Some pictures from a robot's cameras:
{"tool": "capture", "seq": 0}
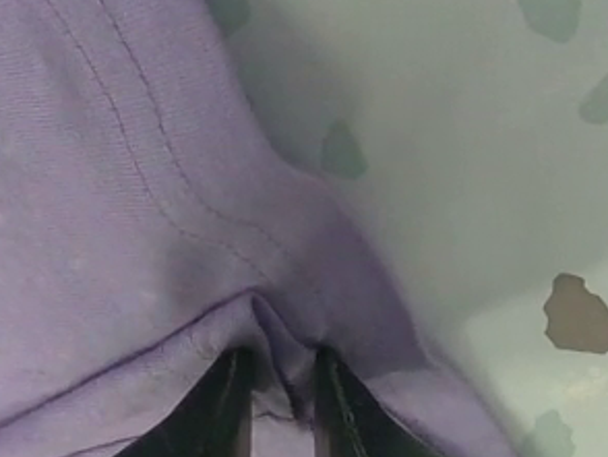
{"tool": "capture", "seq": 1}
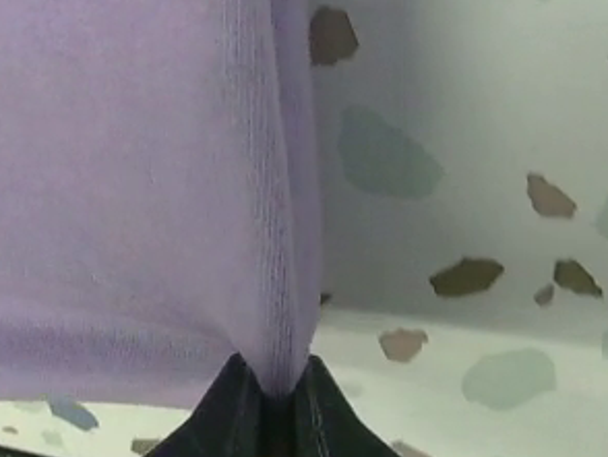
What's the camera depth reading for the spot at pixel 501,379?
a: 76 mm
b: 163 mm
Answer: b
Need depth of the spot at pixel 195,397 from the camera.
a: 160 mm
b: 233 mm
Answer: a
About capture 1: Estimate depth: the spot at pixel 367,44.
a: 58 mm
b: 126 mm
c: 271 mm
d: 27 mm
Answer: b
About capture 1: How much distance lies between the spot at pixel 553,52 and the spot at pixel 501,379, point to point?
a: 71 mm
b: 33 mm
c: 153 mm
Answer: a
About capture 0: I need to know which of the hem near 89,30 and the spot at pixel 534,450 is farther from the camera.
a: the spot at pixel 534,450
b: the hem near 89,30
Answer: a
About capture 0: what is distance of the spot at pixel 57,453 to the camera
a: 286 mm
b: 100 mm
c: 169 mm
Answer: c
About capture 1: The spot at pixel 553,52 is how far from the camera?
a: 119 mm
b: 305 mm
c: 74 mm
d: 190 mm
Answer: a
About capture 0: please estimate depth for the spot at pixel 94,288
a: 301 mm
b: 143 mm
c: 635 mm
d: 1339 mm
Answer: b
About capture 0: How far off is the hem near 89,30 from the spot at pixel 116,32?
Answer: 4 mm.
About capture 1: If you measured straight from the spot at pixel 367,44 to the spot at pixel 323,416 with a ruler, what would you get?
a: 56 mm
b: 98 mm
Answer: a
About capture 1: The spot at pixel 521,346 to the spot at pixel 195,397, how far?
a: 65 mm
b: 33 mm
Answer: a
